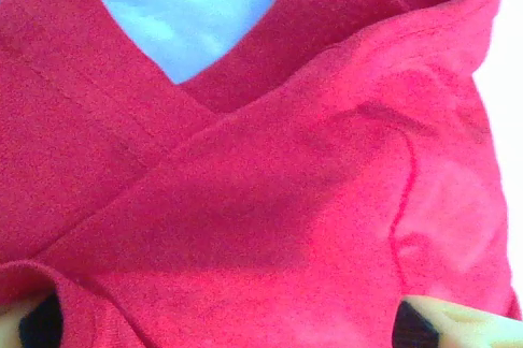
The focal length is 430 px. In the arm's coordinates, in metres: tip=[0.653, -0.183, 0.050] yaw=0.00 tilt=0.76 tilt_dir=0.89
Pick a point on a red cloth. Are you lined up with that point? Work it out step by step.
Red cloth: at (232, 226)
Spot straight below the gripper: (194, 300)
Error right in the picture ≈ 0.010 m
Error up in the picture ≈ 0.018 m
Picture right, in the arm's axes = (cos(yaw), sin(yaw)) = (cos(0.00), sin(0.00)) = (1.000, 0.000)
Picture up, in the arm's axes = (-sin(yaw), cos(yaw)) = (0.000, 1.000)
Move = error right * picture right + error up * picture up = 0.010 * (1.000, 0.000) + 0.018 * (0.000, 1.000) = (0.010, 0.018) m
Target = tip + move = (0.653, -0.183) + (0.010, 0.018) = (0.663, -0.165) m
Length of the move = sqrt(0.010^2 + 0.018^2) = 0.021 m
Lined up (within 0.02 m)? 0.021 >= 0.02, so no
